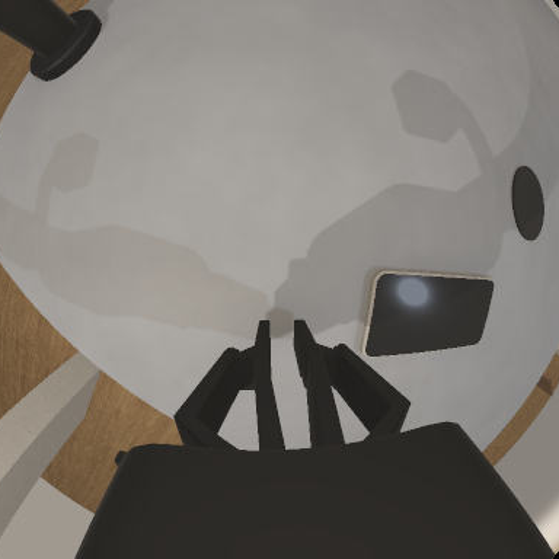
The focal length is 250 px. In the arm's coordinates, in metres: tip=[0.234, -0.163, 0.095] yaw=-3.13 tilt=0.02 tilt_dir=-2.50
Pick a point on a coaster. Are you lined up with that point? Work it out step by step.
Coaster: at (527, 203)
Going straight down, the gripper lands at: (280, 329)
Gap right in the image ≈ 0.286 m
Gap up in the image ≈ 0.120 m
Image right, in the arm's axes = (cos(yaw), sin(yaw)) = (cos(-3.13), sin(-3.13)) = (-1.000, -0.012)
Image up, in the arm's axes = (-sin(yaw), cos(yaw)) = (0.012, -1.000)
Move = gap right * image right + gap up * image up = 0.286 * (-1.000, -0.012) + 0.120 * (0.012, -1.000) = (-0.285, -0.123) m
Goal = tip + move = (0.234, -0.163) + (-0.285, -0.123) = (-0.051, -0.286) m
Length of the move = sqrt((-0.285)^2 + (-0.123)^2) = 0.310 m
Lined up (within 0.02 m)? 0.310 >= 0.02, so no
